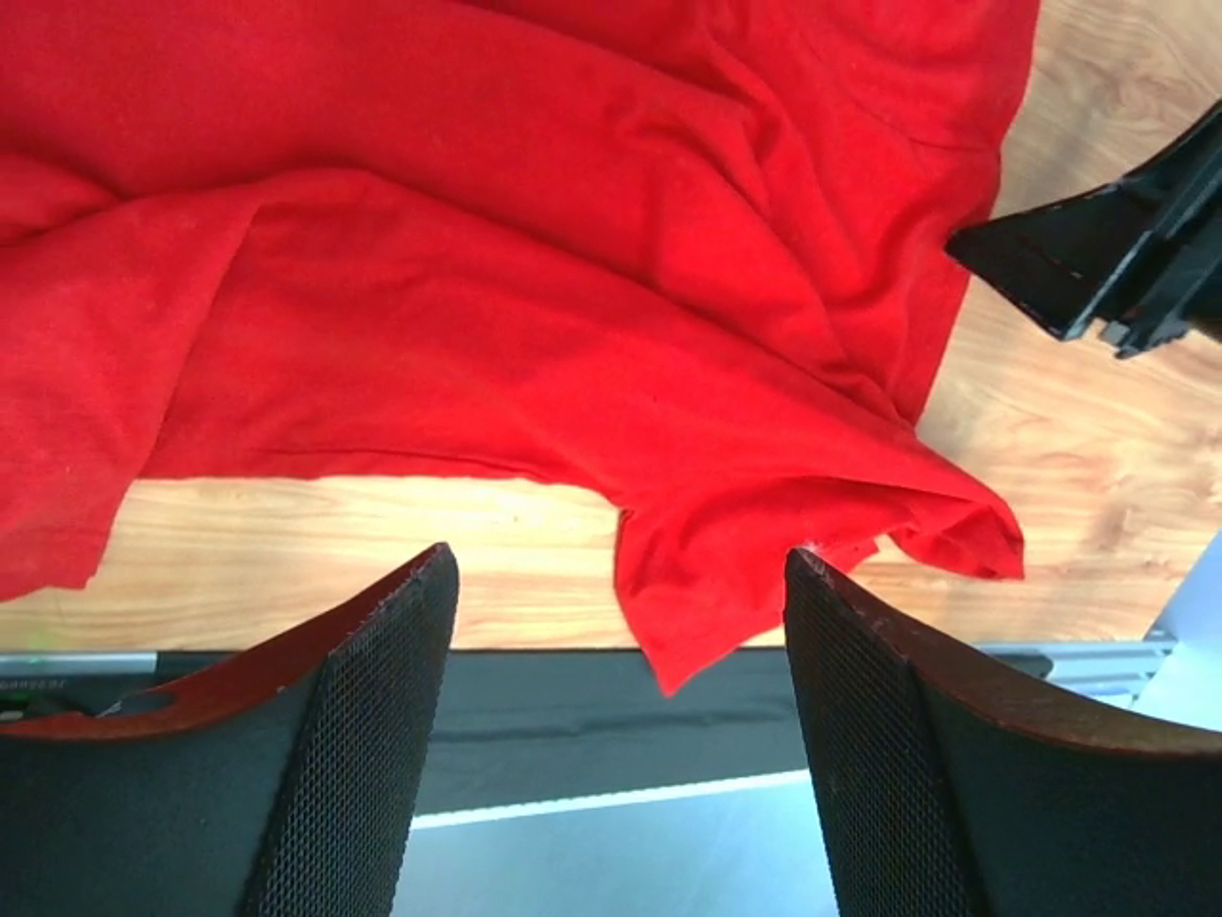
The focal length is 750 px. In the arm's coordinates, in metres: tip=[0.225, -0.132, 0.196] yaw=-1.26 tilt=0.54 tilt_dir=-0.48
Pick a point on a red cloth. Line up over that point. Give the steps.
Red cloth: at (613, 249)
Spot straight below the gripper: (451, 324)
Error right in the picture ≈ 0.073 m
Error up in the picture ≈ 0.019 m
Picture right, in the arm's axes = (cos(yaw), sin(yaw)) = (cos(-1.26), sin(-1.26)) = (0.306, -0.952)
Picture up, in the arm's axes = (-sin(yaw), cos(yaw)) = (0.952, 0.306)
Move = error right × picture right + error up × picture up = 0.073 × (0.306, -0.952) + 0.019 × (0.952, 0.306) = (0.040, -0.064) m
New position = tip + move = (0.225, -0.132) + (0.040, -0.064) = (0.265, -0.196) m
Distance to move = √(0.040² + (-0.064)²) = 0.075 m
Already lined up (within 0.02 m)? 0.075 ≥ 0.02, so no
